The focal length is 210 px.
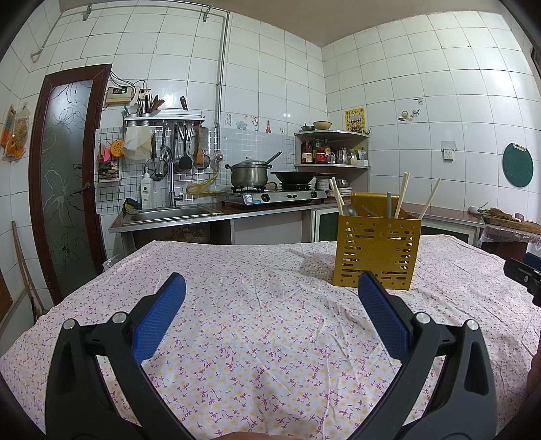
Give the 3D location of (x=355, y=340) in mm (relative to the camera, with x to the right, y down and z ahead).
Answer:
(105, 153, 207)

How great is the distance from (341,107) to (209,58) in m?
1.51

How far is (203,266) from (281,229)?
94.7 cm

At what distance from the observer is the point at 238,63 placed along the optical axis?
152.4 cm

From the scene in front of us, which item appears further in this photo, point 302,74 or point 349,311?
point 302,74

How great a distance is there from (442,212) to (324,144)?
132.2 cm

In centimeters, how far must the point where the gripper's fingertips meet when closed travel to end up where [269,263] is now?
32.9

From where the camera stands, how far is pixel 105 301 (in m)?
0.24

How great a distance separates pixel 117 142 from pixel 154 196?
48.3 cm

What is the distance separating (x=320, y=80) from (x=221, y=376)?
2.77 m

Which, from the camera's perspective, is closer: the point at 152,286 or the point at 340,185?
the point at 152,286

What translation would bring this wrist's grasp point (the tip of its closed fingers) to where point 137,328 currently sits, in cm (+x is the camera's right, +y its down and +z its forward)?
(-5.0, 0.7, -7.2)

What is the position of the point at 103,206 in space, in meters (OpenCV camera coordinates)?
(-1.168, -0.061, 1.122)

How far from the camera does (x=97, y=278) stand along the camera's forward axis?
0.30 m

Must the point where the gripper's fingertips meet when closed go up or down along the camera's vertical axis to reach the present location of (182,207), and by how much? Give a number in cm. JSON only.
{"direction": "up", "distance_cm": 9.1}

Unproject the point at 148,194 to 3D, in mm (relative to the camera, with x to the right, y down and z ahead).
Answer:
(-828, -145, 1245)

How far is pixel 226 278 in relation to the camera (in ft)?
1.24

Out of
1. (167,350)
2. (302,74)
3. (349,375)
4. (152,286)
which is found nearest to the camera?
(349,375)

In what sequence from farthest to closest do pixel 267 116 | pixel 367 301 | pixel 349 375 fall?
pixel 267 116, pixel 349 375, pixel 367 301

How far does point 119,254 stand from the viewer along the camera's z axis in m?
1.18

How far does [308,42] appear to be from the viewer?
6.405 ft

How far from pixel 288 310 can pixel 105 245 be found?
149.8 cm

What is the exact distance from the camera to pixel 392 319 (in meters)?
0.07

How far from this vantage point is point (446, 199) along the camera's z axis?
50.81 inches

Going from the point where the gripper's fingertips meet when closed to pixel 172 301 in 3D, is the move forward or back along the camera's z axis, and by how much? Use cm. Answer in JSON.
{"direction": "back", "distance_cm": 3.9}

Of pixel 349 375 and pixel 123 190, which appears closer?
pixel 349 375

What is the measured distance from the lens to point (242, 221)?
1.15 meters
